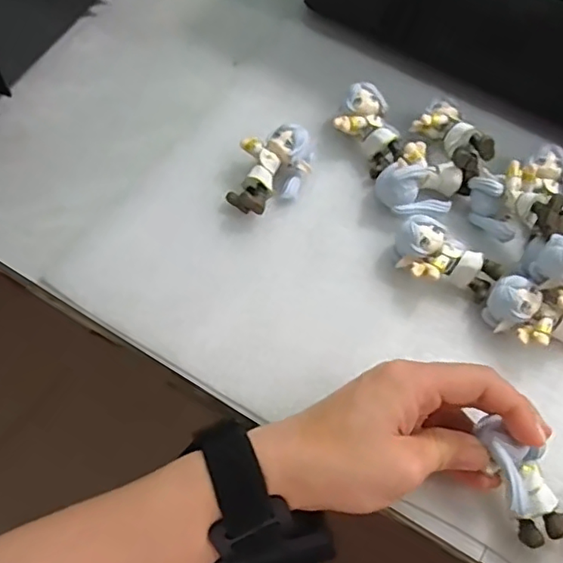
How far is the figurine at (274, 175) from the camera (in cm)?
36.0
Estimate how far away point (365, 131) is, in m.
0.37
